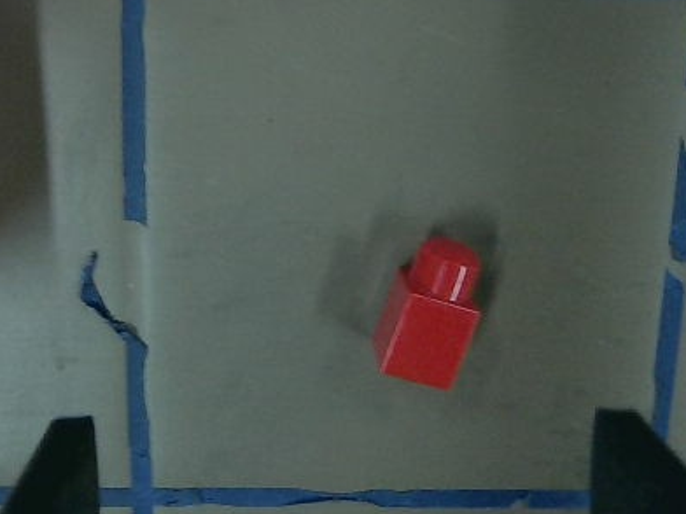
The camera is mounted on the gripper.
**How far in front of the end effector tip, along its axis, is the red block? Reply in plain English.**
Moving straight along its axis, the tool tip reaches the level of the red block after 16.7 cm.

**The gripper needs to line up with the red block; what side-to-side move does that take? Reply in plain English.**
To line the gripper up with the red block, it needs to move 4.8 cm to the right.

